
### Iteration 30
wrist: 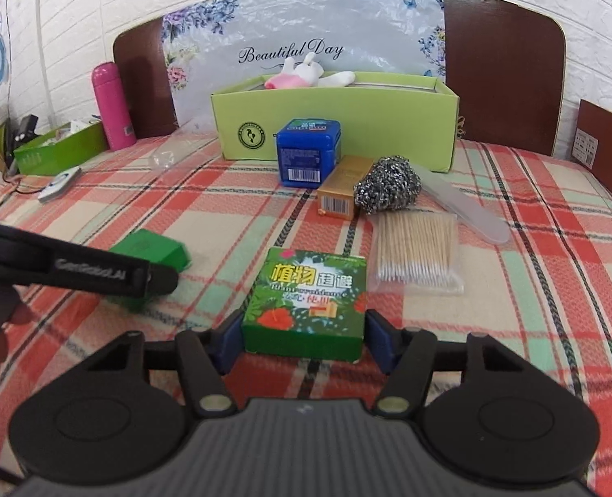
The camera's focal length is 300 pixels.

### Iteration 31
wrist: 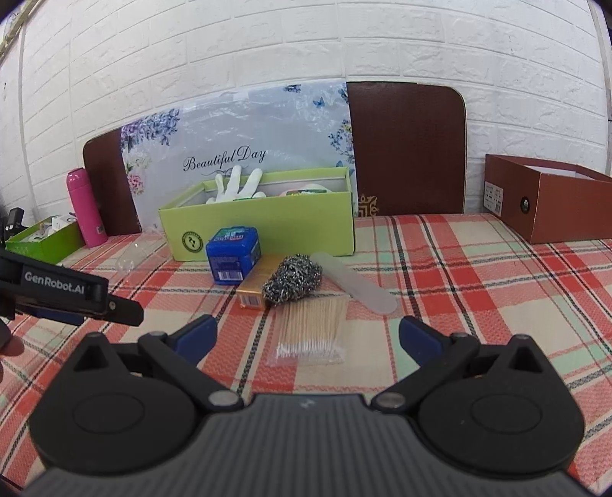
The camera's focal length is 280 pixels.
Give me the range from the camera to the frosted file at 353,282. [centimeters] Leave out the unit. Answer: 30.8
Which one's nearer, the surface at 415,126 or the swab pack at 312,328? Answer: swab pack at 312,328
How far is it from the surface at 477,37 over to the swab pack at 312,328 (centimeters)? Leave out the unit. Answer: 58.2
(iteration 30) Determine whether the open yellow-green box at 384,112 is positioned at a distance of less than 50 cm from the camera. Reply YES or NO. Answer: YES
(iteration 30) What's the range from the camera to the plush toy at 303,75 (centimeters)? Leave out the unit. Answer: 33.8
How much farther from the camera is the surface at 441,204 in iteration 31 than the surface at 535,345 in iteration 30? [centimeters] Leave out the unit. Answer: 34.8
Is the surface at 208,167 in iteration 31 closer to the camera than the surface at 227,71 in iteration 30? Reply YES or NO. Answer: NO
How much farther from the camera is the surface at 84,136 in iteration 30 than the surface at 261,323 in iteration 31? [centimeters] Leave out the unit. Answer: 19.6
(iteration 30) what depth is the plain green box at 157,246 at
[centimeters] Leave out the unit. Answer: 20.1
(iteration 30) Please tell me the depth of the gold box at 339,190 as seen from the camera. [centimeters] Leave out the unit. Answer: 23.8
